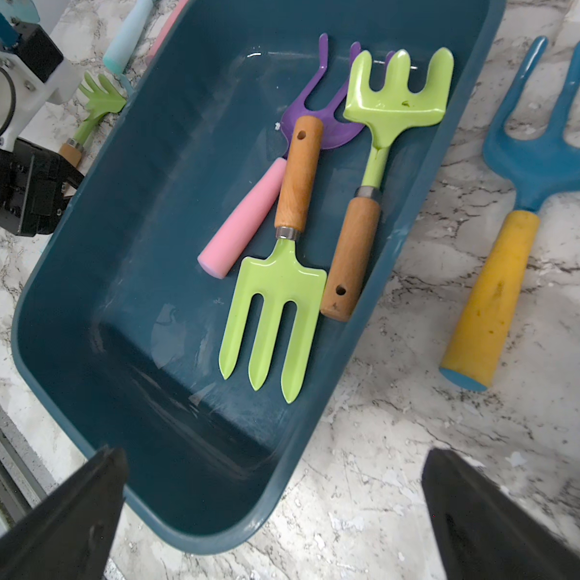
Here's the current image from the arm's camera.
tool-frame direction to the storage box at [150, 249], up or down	down
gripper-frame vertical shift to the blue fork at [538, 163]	6.1 cm up
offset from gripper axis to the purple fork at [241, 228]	1.9 cm to the left, then 1.5 cm up
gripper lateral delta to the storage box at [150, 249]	11.0 cm to the left
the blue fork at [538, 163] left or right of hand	right
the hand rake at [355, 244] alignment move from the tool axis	5.5 cm to the right, then 1.7 cm up
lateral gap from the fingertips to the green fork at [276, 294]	0.7 cm to the right
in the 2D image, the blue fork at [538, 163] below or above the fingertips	above
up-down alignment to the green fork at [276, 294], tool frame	2.0 cm down
